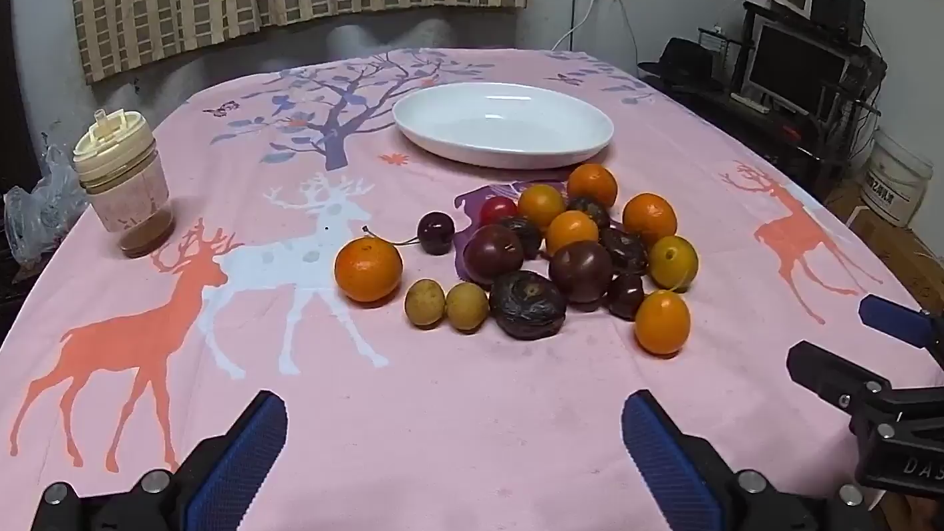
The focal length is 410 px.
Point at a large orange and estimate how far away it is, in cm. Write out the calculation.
Location: (367, 268)
Edges: (334, 269), (401, 269)
Size in the image = 401 − 334 = 67 px
Real size ≈ 4.2 cm
Distance = focal length × real size ÷ size in the image = 410 × 4.2 ÷ 67 = 25.7 cm
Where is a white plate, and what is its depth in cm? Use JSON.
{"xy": [512, 126], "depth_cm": 48.4}
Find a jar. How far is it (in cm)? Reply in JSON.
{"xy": [115, 159], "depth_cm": 24.1}
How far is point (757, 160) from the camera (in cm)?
44.5
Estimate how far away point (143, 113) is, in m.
1.001
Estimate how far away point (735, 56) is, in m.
1.240
